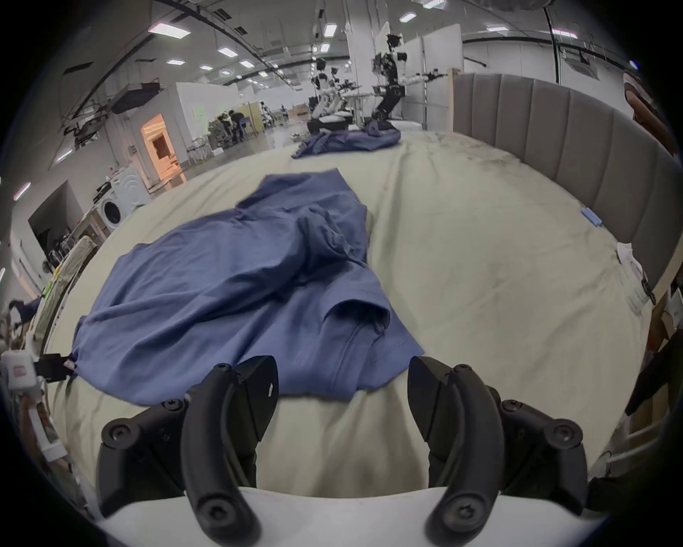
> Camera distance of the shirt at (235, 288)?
17.1cm
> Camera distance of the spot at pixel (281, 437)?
10.3cm
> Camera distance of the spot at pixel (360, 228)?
22.7cm
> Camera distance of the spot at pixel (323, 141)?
54.4cm
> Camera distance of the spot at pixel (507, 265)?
18.0cm
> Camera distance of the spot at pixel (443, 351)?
13.4cm
